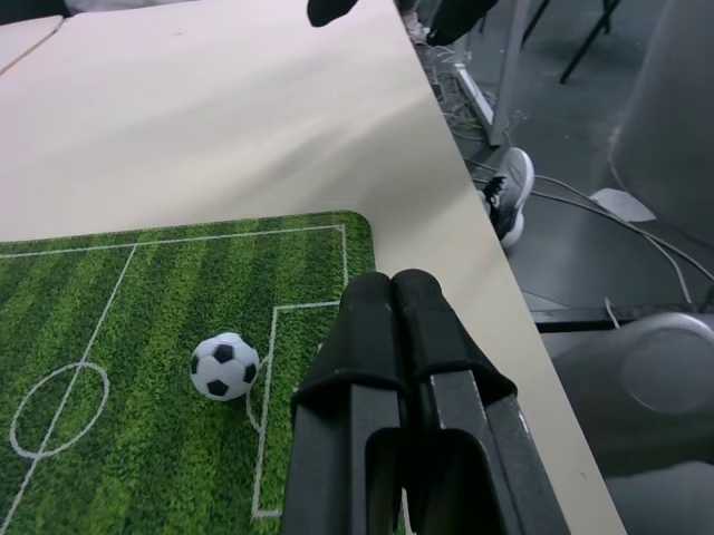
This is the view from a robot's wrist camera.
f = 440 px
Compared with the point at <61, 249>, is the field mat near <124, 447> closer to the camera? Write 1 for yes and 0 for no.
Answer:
1
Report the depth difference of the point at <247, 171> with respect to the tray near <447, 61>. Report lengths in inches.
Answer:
I can't spot any tray.
